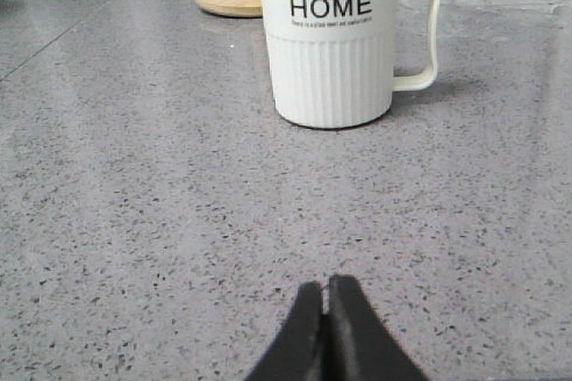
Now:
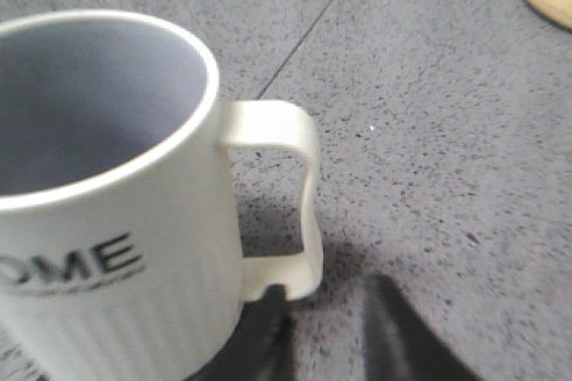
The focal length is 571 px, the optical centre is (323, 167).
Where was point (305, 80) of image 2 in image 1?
[55, 53]
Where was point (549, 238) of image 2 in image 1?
[193, 77]
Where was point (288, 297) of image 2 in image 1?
on the gripper
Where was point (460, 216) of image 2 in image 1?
[147, 79]
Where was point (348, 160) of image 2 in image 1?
[82, 74]
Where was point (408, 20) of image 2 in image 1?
[126, 25]
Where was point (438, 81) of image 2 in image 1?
[142, 42]
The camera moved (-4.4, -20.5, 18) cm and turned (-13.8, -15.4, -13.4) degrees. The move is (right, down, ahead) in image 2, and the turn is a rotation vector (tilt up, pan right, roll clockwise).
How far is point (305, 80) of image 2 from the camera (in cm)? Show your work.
In image 1: (55, 53)
Lens distortion: small
Corrected for the turn = (55, 53) rotated by (13.8, 15.4, 13.4) degrees = (258, -128)
Disparity in y = -128 - 80 = -208 px
Pixels from centre = -128 - 167 = -295 px
Depth = (focal length × move down - pixels from centre × move ahead) / disparity = (571 × (-20.5) - (-295) × 18) / (-208) = (-11705.5 - (-5310)) / (-208) = -6395.5 / (-208) = 30.7 cm
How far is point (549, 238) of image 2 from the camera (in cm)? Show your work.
In image 1: (193, 77)
Lens distortion: small
Corrected for the turn = (193, 77) rotated by (13.8, 15.4, 13.4) degrees = (387, -80)
Disparity in y = -80 - 238 = -318 px
Pixels from centre = -80 - 167 = -247 px
Depth = (focal length × move down - pixels from centre × move ahead) / disparity = (571 × (-20.5) - (-247) × 18) / (-318) = (-11705.5 - (-4446)) / (-318) = -7259.5 / (-318) = 22.8 cm
